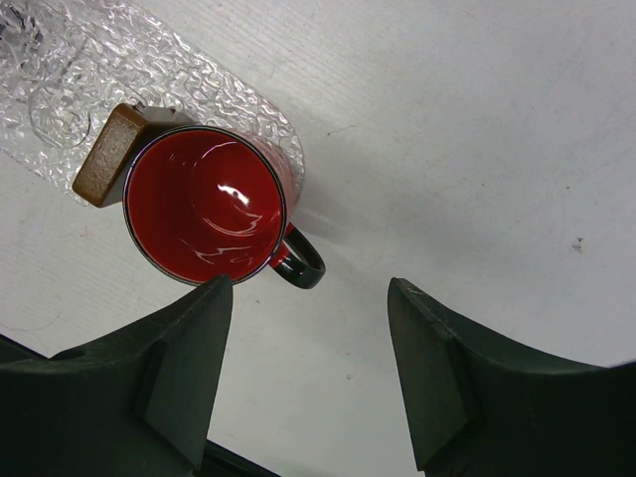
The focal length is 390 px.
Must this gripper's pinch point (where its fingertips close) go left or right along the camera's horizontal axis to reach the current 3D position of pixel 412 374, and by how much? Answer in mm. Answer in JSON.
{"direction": "right", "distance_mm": 31}

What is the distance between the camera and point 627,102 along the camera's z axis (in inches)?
10.53

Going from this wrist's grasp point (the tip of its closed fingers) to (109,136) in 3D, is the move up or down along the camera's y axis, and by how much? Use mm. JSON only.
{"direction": "up", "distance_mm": 72}

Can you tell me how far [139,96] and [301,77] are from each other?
11.6 centimetres

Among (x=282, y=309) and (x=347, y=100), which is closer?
(x=347, y=100)

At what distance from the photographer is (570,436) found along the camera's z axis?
0.050 m

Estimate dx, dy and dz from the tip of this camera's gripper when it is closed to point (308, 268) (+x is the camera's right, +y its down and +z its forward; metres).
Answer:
(-0.001, -0.001, 0.076)

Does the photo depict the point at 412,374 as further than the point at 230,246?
No

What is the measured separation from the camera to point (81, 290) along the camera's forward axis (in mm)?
322

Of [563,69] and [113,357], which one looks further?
[563,69]

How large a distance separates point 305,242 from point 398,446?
22.1cm

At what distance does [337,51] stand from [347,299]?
7.24 inches

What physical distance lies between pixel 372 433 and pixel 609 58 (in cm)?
34.2

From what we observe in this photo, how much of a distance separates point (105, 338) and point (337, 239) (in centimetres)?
22.5

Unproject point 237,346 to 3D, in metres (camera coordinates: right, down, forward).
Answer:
(-0.067, 0.092, 0.330)

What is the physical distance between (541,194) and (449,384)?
0.829 ft

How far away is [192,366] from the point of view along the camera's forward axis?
10.3 cm

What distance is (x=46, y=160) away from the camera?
0.293 m

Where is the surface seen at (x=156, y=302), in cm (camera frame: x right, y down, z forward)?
(-13.2, 5.4, 32.2)

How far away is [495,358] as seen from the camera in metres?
0.073

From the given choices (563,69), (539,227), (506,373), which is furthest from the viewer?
(539,227)

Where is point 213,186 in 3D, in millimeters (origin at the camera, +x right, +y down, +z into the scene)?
(-74, -37, 282)

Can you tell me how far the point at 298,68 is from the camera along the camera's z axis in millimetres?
270

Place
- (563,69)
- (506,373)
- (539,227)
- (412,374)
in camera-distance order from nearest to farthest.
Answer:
(506,373), (412,374), (563,69), (539,227)

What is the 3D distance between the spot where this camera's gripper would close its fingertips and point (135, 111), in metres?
0.139

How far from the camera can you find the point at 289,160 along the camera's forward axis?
28.5 centimetres

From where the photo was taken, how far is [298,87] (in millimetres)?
274
